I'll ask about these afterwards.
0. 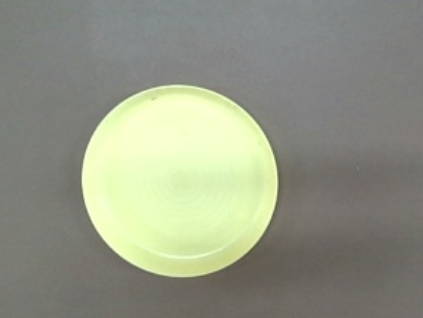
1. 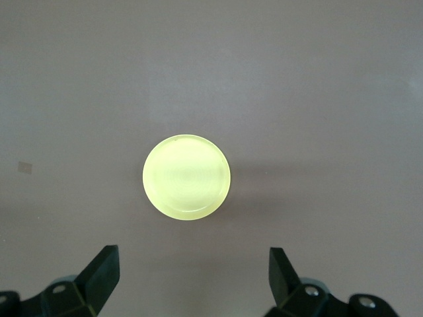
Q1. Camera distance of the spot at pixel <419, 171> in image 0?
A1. 53.8 cm

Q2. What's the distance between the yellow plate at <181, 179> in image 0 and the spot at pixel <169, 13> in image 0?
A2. 15.8 cm

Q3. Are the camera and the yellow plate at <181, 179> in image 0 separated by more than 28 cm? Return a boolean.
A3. True

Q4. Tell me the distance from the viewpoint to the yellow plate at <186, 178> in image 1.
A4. 55.7 cm

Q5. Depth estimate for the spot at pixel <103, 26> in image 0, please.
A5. 54.1 cm

